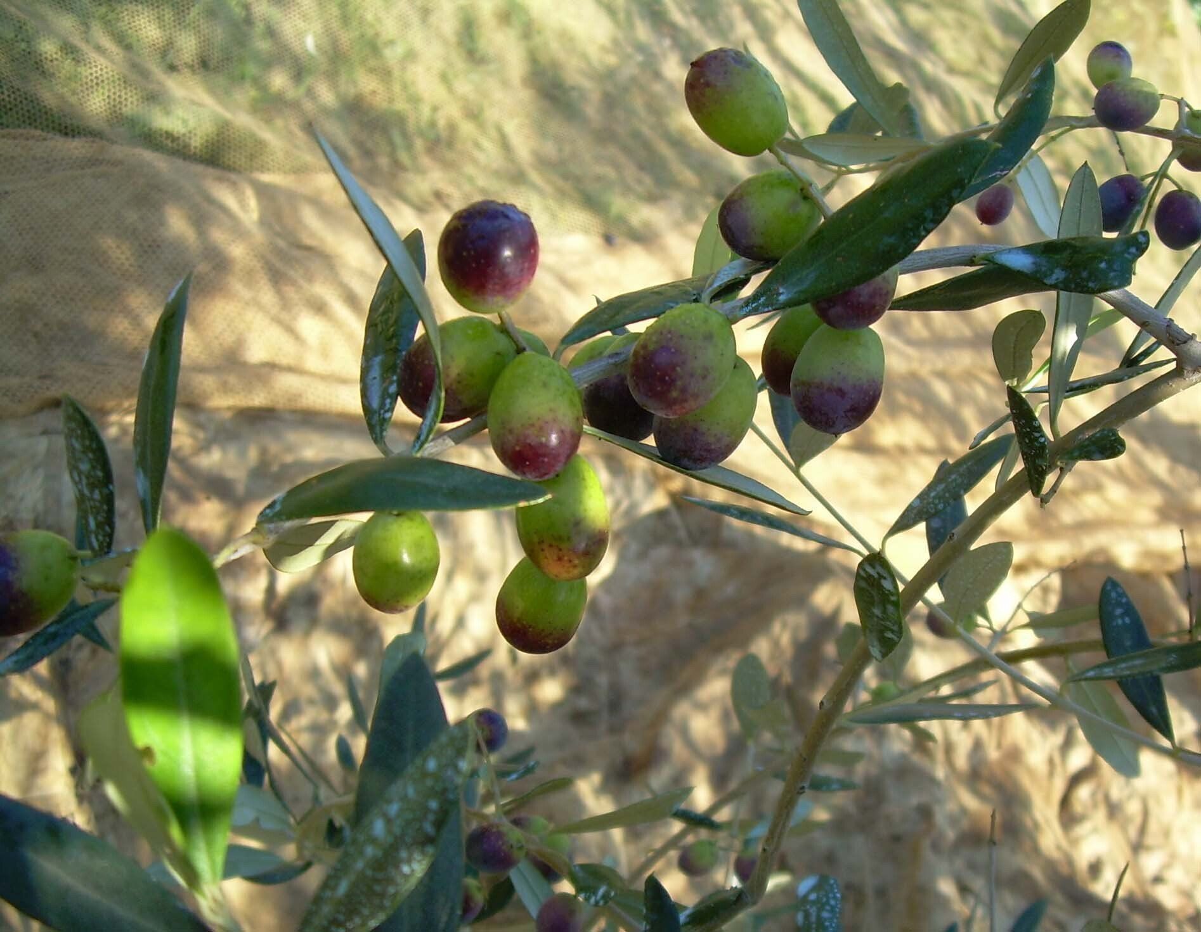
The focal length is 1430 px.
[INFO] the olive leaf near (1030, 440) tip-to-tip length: 22 millimeters
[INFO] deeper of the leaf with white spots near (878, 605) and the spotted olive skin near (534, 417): the leaf with white spots
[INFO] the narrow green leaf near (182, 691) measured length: 53 millimeters
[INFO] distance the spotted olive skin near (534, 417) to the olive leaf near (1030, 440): 109 millimeters
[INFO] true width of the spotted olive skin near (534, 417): 16 millimeters
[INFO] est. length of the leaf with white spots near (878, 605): 21 millimeters
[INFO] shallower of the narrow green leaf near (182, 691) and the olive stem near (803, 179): the narrow green leaf
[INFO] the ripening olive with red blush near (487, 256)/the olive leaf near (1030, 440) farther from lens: the olive leaf
